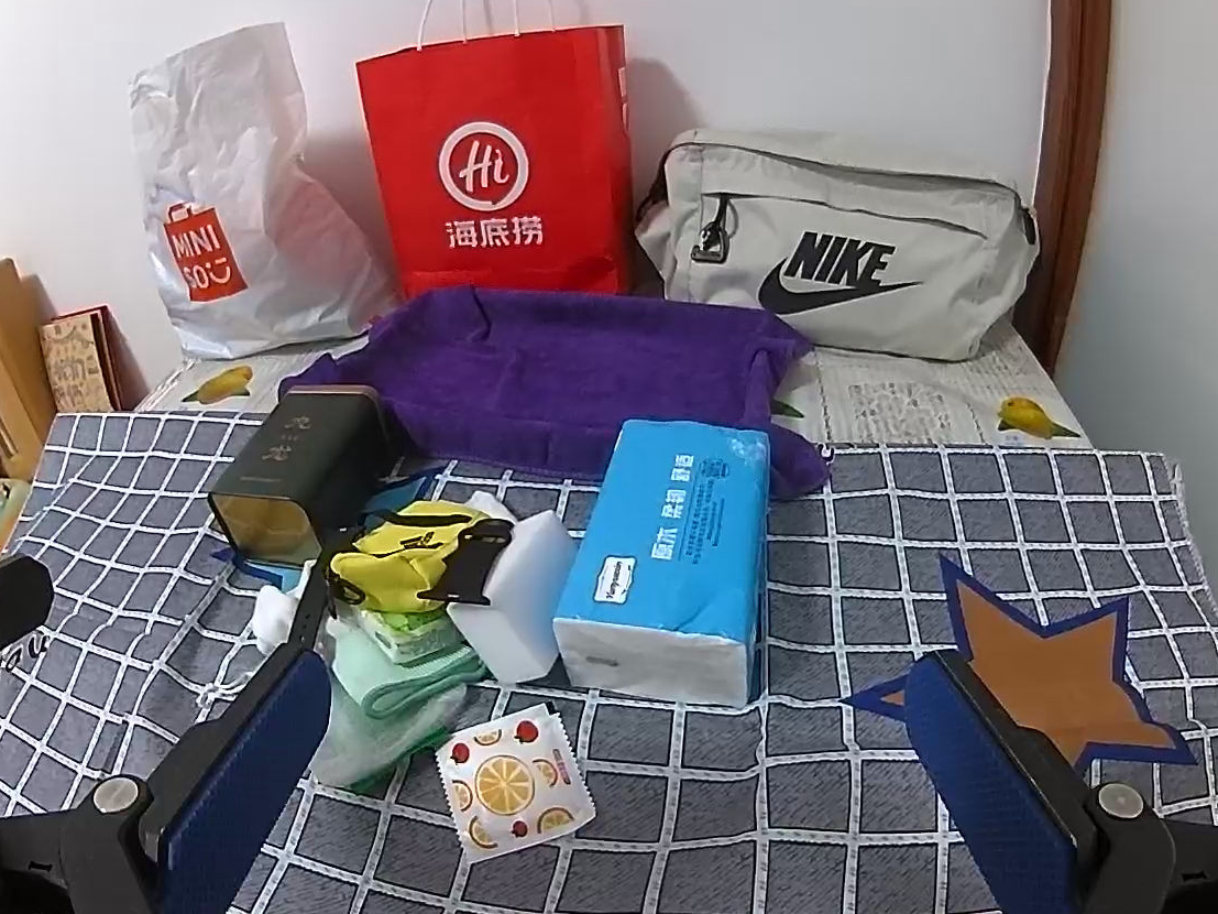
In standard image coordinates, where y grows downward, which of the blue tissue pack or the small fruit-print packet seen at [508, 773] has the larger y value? the small fruit-print packet
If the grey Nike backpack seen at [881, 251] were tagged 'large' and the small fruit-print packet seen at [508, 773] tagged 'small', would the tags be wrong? no
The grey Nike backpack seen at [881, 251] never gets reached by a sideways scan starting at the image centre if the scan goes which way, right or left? left
